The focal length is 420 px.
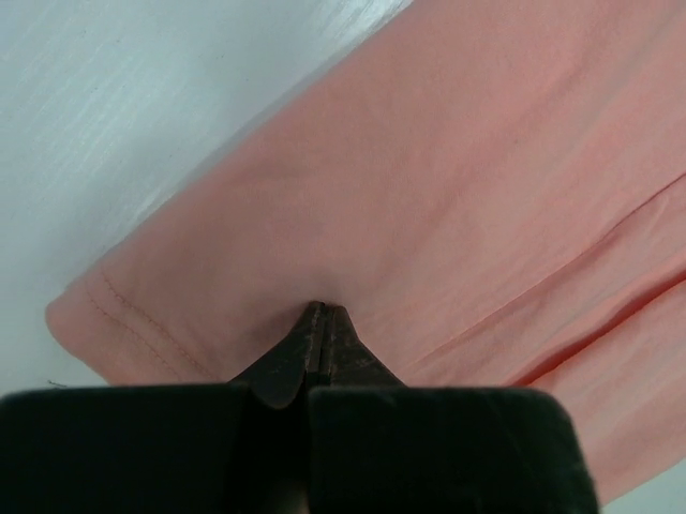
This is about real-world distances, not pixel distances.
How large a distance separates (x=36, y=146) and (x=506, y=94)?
143 mm

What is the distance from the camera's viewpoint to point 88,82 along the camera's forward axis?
117 mm

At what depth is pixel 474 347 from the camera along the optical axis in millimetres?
166

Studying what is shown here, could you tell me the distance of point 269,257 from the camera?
140 millimetres

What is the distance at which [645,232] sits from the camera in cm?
16.0

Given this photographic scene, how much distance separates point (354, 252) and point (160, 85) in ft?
0.255

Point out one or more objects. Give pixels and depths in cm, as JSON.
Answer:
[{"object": "cloth", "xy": [430, 193], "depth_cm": 14.1}]

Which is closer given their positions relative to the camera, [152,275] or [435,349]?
[152,275]

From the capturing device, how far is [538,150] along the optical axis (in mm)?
142

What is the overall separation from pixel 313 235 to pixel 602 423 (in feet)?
0.531

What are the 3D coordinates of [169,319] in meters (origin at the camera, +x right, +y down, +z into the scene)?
(-0.061, 0.019, 0.144)

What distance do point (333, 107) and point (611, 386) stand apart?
6.55 inches

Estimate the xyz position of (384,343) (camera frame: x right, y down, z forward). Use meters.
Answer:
(0.014, 0.030, 0.158)

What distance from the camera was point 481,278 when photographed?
15.6 cm

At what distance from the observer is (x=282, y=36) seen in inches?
4.74

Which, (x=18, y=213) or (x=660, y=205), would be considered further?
(x=660, y=205)

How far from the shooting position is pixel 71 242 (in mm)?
132
